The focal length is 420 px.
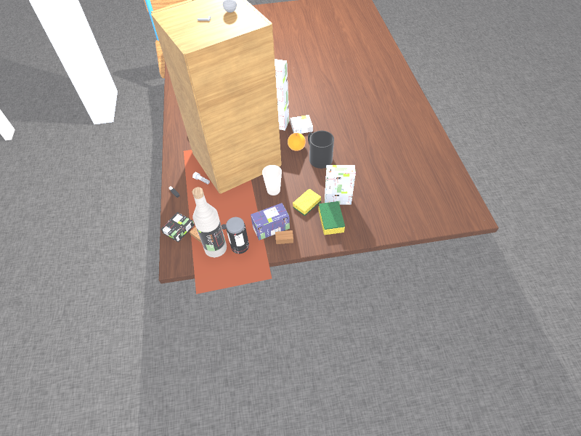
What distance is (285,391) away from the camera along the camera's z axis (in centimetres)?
184.7

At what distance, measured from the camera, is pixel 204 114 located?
4.193 ft

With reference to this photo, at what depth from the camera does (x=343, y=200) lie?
151.0 cm

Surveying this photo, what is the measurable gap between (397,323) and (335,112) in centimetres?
103.5

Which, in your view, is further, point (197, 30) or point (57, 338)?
point (57, 338)

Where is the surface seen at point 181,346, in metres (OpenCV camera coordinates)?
(-0.514, 0.607, 1.977)

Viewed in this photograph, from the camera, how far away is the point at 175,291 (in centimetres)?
215.0

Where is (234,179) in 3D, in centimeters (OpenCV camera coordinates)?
(-20.9, -14.4, 155.7)

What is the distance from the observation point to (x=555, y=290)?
2.095 m

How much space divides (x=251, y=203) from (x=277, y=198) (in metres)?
0.095

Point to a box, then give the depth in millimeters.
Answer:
(177, 227), 1453 millimeters

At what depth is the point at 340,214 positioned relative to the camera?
145.3 centimetres

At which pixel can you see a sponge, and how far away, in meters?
[306,202], 1.504 meters

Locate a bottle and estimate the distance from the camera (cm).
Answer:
(208,225), 126.6 cm

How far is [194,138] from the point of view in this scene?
1508 millimetres

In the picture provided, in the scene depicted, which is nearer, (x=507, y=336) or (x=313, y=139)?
(x=313, y=139)

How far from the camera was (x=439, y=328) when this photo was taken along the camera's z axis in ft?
6.550

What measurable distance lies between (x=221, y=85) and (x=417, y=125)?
2.986ft

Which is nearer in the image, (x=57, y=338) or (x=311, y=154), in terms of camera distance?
(x=311, y=154)

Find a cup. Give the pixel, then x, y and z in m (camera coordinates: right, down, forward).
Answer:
(272, 184), at (-0.064, -0.121, 1.501)

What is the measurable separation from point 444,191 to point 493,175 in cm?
121.0
